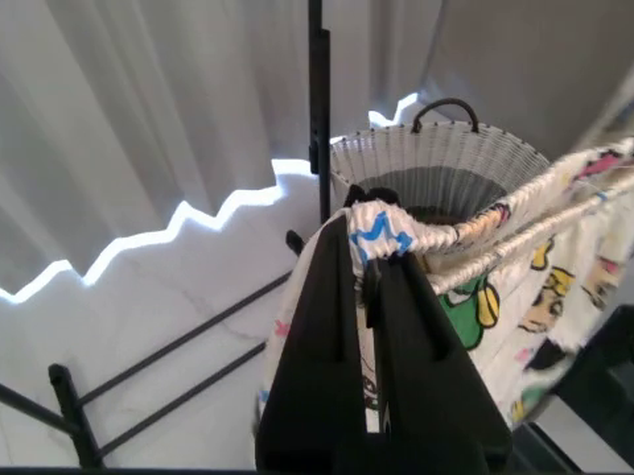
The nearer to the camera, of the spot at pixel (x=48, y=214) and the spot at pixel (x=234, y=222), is the spot at pixel (x=48, y=214).
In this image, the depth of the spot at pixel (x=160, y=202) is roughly 130 cm.
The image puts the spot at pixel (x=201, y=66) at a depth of 107 cm.
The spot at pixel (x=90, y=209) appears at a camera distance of 117 cm.
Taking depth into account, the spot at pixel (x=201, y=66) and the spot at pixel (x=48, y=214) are 54 cm apart.
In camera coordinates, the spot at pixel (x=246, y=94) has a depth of 119 cm.
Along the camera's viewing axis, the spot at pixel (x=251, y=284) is 126 cm out.
